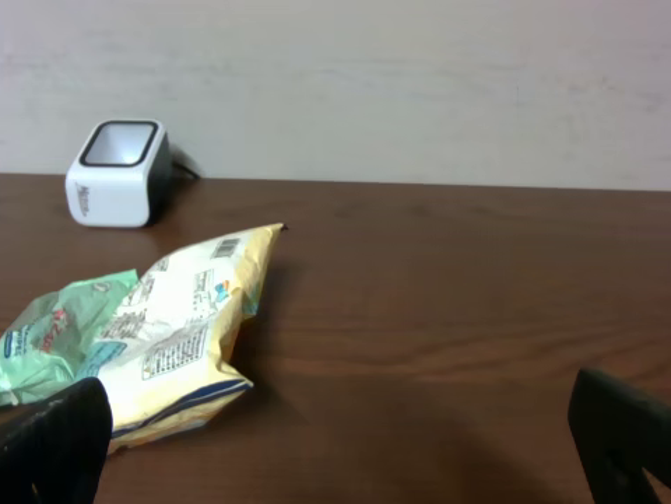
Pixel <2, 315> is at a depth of 36.6 cm.
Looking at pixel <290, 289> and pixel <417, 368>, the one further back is pixel <290, 289>.
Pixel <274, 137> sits 58.1 cm from the camera.
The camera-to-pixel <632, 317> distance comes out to 38.3 cm.
